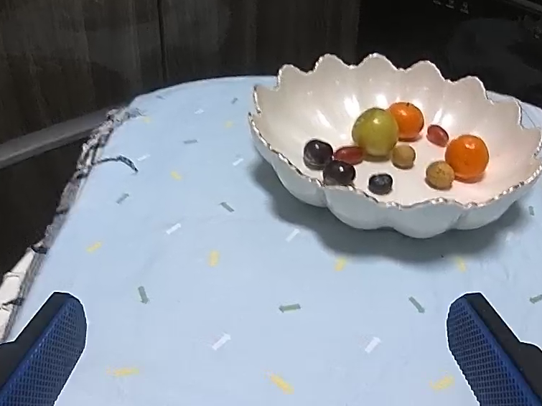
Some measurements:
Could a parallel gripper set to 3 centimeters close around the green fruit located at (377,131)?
no
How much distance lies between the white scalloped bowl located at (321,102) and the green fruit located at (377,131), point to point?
9.4 centimeters
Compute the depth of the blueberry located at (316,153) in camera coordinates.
41.5 centimeters
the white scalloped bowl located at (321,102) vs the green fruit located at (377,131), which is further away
the white scalloped bowl
